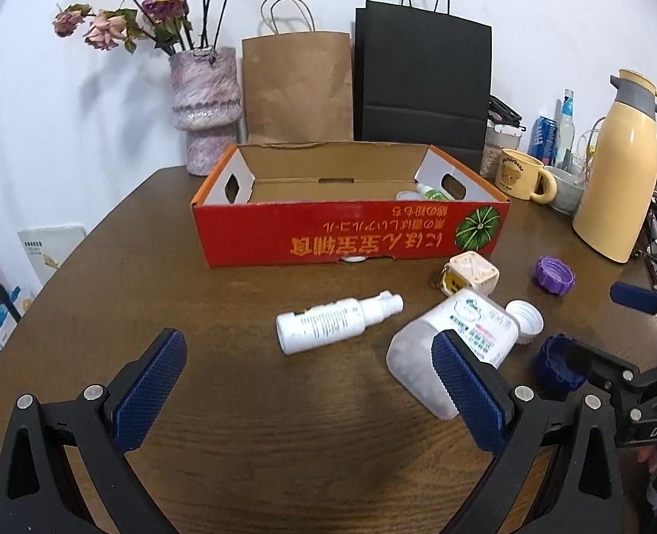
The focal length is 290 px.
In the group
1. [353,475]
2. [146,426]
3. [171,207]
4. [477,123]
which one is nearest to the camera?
[146,426]

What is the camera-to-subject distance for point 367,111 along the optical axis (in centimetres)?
43.9

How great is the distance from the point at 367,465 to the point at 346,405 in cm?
4.3

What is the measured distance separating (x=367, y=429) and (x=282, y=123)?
19.62 inches

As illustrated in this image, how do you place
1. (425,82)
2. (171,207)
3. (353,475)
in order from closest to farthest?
(353,475)
(171,207)
(425,82)

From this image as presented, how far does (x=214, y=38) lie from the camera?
0.410 meters

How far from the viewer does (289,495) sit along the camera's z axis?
0.401ft

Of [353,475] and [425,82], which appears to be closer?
[353,475]

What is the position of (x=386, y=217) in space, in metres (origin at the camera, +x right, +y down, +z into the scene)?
(0.053, -0.044, 0.260)

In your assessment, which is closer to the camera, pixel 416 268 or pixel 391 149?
pixel 416 268

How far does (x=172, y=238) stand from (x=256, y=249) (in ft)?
0.433

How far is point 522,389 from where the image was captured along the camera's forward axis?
6.8 centimetres

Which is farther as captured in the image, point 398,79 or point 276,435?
point 398,79

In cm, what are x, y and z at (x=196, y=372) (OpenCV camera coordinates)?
(-9.2, 7.7, 18.2)

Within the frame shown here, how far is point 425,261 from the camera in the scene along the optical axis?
29.8cm

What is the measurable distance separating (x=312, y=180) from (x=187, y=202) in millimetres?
202

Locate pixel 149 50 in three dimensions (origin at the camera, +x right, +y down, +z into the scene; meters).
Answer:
(-0.374, -0.455, 0.399)

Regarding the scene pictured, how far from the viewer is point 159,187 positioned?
1.472ft

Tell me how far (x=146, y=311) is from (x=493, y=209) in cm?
35.5

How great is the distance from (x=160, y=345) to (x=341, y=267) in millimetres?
214

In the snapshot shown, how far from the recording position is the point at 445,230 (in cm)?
27.8

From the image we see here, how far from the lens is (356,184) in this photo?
458 millimetres

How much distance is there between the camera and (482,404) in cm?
7.0
